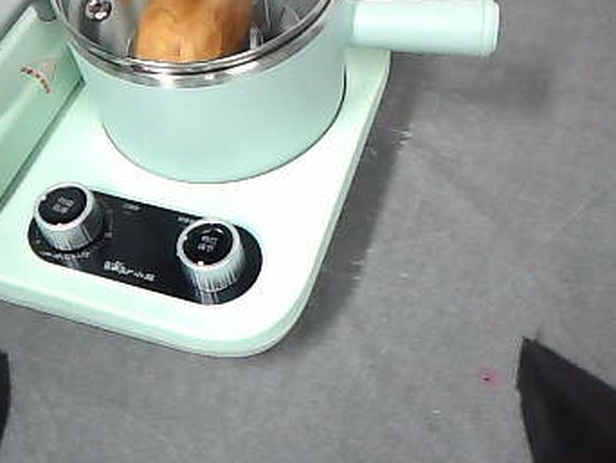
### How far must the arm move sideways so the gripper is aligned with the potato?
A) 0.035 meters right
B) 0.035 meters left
B

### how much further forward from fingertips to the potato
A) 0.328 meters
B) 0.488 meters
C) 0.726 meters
A

